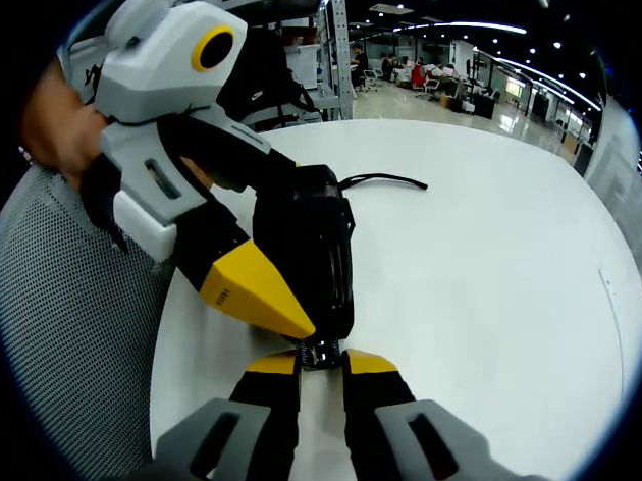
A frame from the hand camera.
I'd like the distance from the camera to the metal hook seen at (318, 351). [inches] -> about 4.3 inches
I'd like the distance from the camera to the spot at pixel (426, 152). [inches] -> about 11.5 inches
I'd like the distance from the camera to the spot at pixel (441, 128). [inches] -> about 14.7 inches
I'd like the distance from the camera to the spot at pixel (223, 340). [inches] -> about 5.2 inches
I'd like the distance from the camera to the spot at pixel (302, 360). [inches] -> about 4.3 inches
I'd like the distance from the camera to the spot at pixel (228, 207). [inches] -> about 9.3 inches
